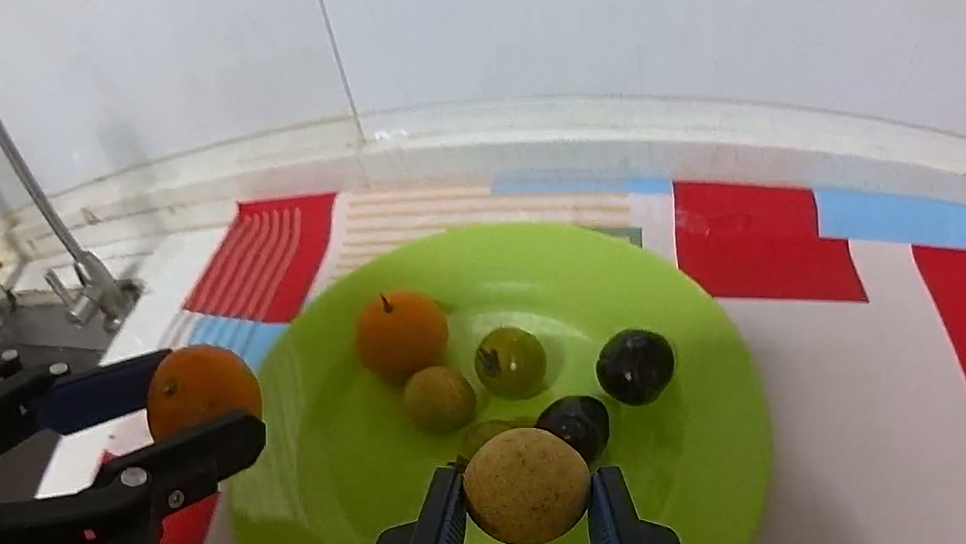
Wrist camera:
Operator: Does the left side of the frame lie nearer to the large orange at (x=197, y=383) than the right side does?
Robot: Yes
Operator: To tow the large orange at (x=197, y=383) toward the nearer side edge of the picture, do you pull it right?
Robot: No
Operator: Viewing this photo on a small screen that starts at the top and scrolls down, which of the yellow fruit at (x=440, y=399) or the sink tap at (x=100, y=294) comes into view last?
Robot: The yellow fruit
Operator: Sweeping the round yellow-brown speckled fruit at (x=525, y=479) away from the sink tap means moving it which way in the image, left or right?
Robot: Right
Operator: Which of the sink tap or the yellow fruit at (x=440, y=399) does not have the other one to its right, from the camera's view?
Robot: The yellow fruit
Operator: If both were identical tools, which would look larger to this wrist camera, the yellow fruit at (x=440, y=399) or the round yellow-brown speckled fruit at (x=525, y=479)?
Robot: The round yellow-brown speckled fruit
